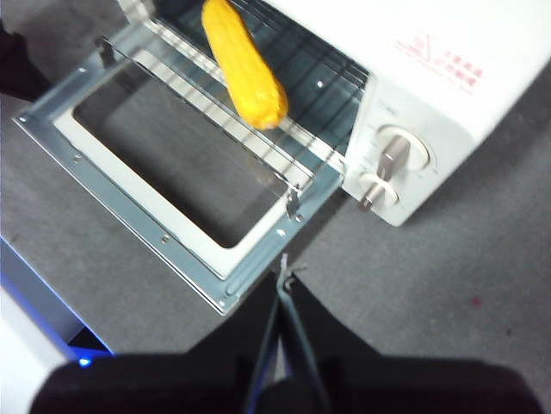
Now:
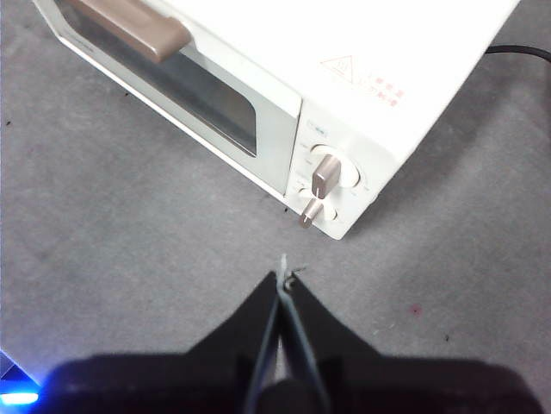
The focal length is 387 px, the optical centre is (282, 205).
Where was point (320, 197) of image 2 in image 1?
[385, 178]
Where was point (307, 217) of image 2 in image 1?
[368, 201]
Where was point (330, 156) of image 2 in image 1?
[399, 136]
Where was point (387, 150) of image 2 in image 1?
[464, 128]
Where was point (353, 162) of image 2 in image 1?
[423, 143]
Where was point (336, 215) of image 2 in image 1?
[397, 199]
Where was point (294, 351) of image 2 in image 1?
on the gripper
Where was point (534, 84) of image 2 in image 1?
out of view
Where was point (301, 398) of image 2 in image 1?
on the gripper
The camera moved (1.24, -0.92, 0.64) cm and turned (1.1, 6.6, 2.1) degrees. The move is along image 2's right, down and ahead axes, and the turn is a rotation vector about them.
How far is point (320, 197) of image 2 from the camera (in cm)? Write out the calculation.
In image 1: (385, 178)
Lens distortion: small
With the camera's turn undone = (385, 178) rotated by (-1.1, -6.6, -2.1) degrees = (338, 183)
Parallax in x = 338 - 320 = 18 px
Pixels from centre = 338 - 282 = 56 px
Depth = (focal length · move right - pixels from centre · move ahead) / parallax = (387 · 1.24 - 56 · 0.64) / 18 = (479.88 - 35.84) / 18 = 444.04 / 18 = 24.7 cm
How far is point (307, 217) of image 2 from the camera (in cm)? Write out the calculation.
In image 1: (368, 201)
Lens distortion: small
With the camera's turn undone = (368, 201) rotated by (-1.1, -6.6, -2.1) degrees = (322, 206)
Parallax in x = 322 - 307 = 15 px
Pixels from centre = 322 - 282 = 40 px
Depth = (focal length · move right - pixels from centre · move ahead) / parallax = (387 · 1.24 - 40 · 0.64) / 15 = (479.88 - 25.6) / 15 = 454.28 / 15 = 30.3 cm
